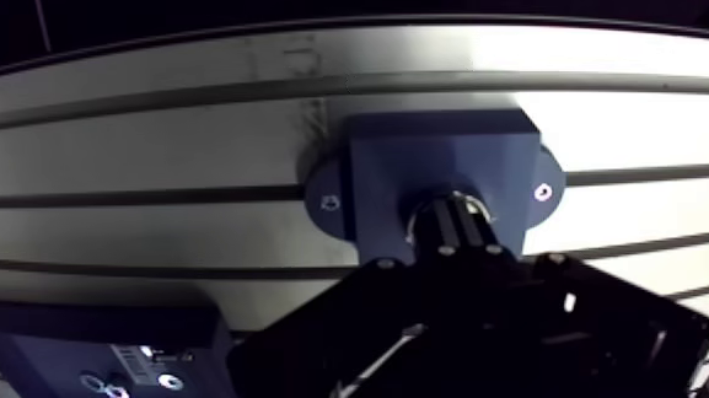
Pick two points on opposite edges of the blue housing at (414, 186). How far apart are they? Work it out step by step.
Real size ≈ 11.8 cm
Edge pixels: (304, 191), (565, 180)
Size in pixels = √((565 − 304)² + (191 − 180)²) = 261 px
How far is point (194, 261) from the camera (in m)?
0.237
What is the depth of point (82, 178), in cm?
21.0
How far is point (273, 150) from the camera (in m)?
0.205
